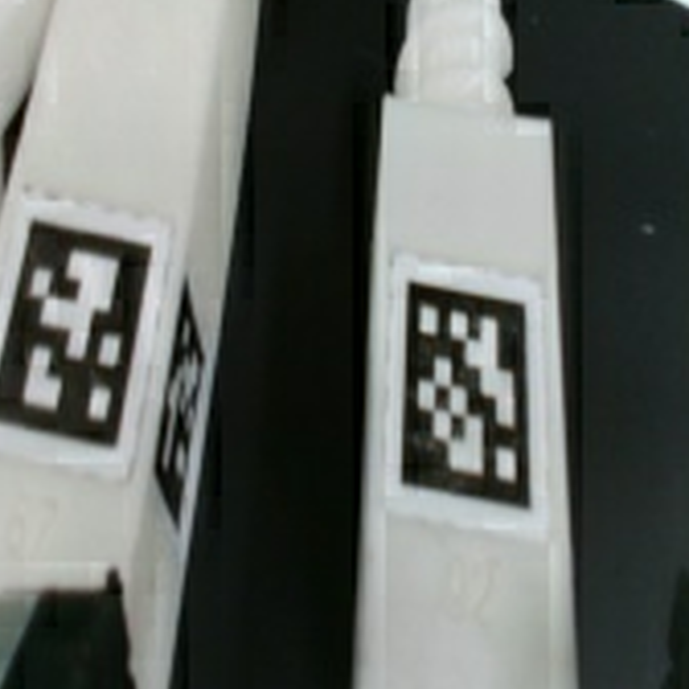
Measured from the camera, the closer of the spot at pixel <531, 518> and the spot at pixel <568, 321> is the spot at pixel <531, 518>.
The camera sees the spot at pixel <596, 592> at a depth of 4.9 in.
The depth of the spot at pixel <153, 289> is 4.2 in.
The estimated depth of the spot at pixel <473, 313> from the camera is 4.1 in.
